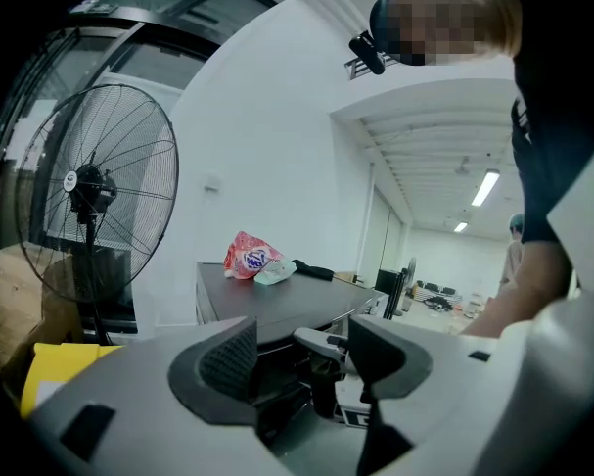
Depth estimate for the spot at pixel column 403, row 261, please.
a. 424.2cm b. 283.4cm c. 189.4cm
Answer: a
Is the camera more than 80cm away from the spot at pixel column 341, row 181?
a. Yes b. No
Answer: a
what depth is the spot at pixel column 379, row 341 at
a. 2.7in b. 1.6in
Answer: a
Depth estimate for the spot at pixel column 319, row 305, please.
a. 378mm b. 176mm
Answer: a
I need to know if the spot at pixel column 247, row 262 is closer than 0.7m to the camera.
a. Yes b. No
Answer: a
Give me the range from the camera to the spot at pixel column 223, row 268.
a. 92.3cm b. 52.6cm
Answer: b
